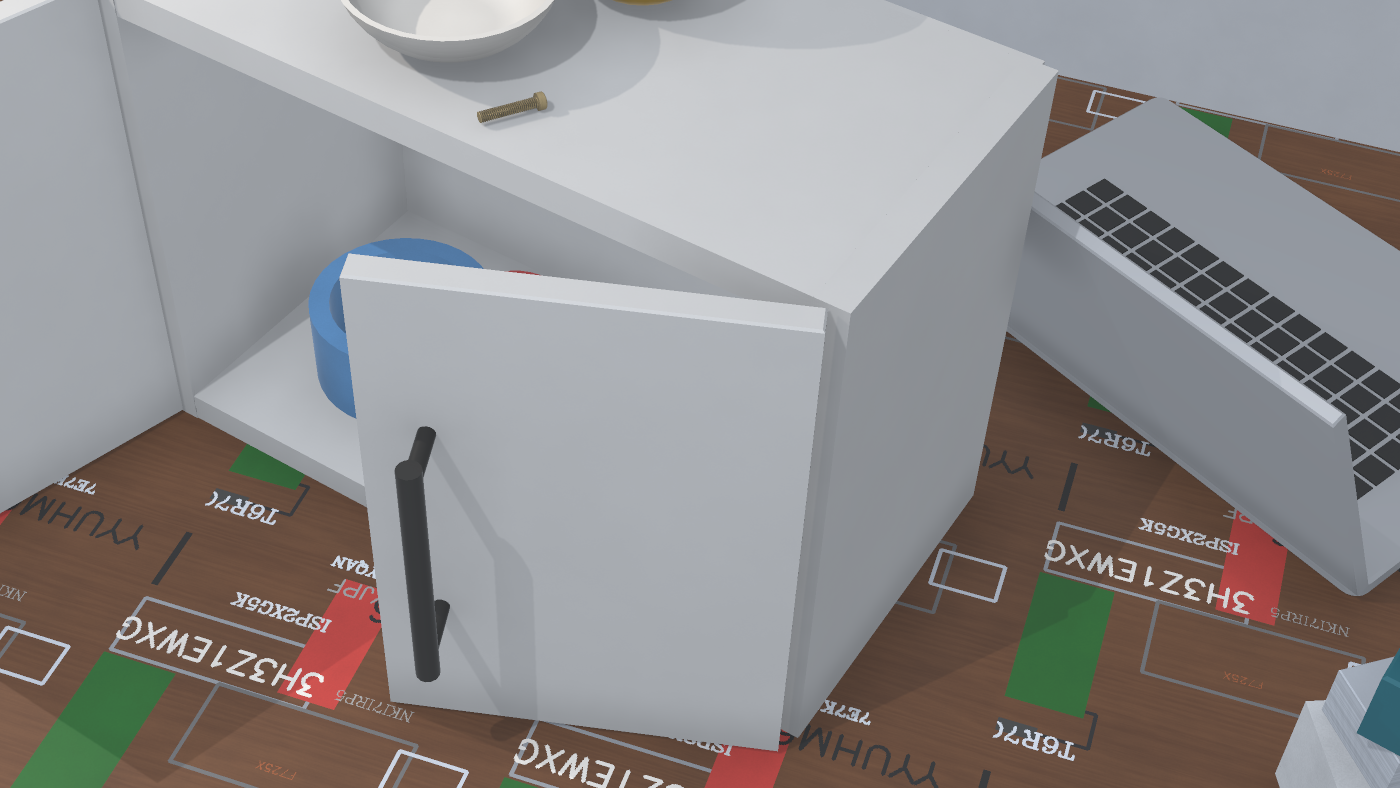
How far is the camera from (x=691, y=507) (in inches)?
32.99

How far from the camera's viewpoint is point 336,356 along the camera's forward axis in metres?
1.048

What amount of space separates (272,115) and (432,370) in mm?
298

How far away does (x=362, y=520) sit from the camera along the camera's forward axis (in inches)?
41.22

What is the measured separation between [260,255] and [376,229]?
105 millimetres

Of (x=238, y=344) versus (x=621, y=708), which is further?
(x=238, y=344)

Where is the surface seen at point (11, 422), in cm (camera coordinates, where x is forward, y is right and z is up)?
(100.8, -34.3, -1.4)

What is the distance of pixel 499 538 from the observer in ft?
2.848

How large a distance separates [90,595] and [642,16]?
0.401 meters

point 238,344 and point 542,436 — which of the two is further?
point 238,344

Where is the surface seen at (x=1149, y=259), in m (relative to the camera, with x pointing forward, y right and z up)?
(1.194, 0.265, 0.079)

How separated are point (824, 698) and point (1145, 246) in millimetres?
385

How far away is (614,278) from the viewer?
1.128 meters

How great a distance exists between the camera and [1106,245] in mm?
920

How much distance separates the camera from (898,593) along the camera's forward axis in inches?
40.12

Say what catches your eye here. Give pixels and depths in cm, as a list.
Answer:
- laptop (1196, 368): 93.6 cm

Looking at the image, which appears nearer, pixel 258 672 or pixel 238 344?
pixel 258 672

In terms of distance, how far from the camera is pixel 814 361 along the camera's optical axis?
77.0 cm
